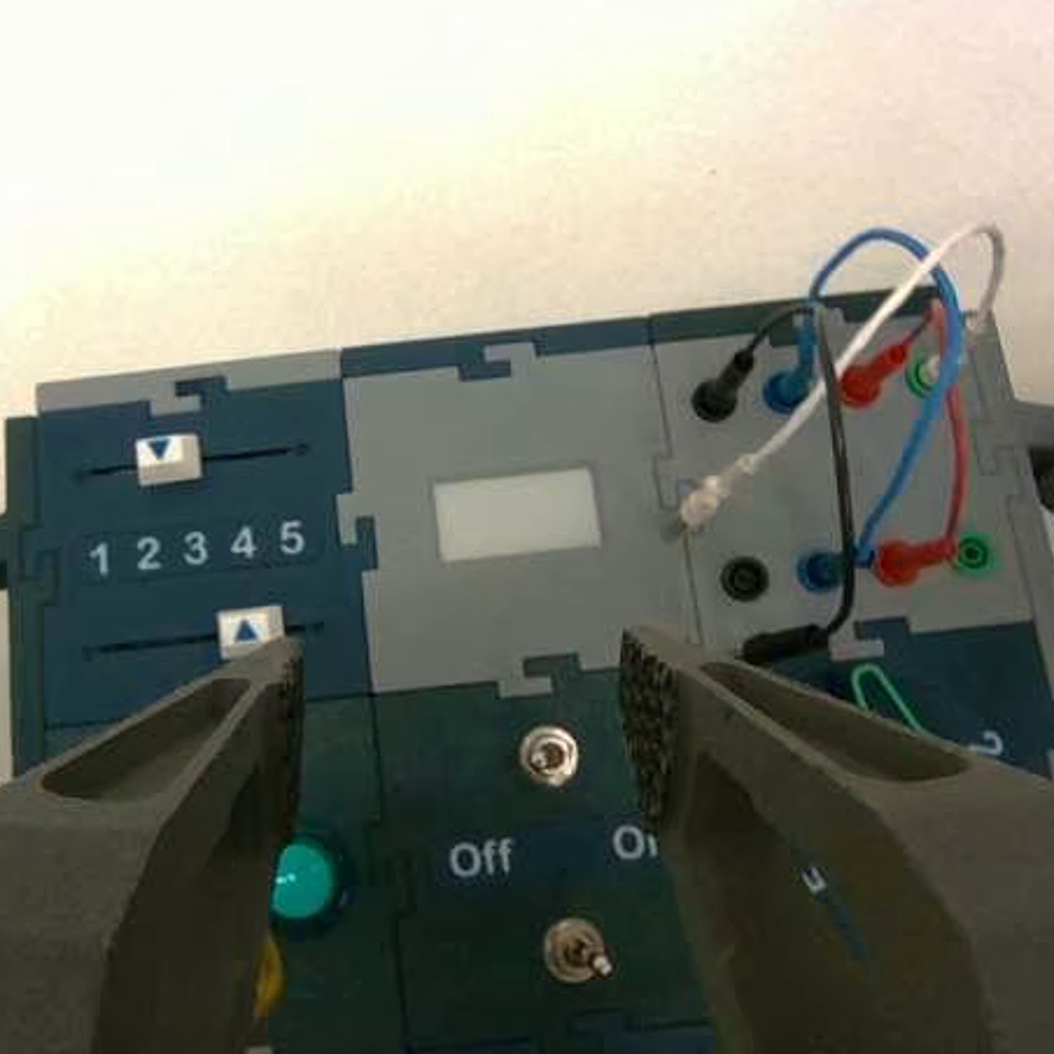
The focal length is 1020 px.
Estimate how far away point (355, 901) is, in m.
0.284
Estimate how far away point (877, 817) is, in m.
0.080
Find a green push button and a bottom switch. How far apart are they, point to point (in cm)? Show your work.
Green push button: pixel (304, 880), depth ≈ 27.9 cm
Bottom switch: pixel (579, 952), depth ≈ 28.0 cm
Difference in the image plane ≈ 7.9 cm
Depth difference = 28.0 - 27.9 = 0.1 cm
Straight-line distance = √(difference in the image plane² + depth difference²) = √(7.9² + 0.1²) = 7.9 cm
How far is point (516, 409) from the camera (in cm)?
32.4
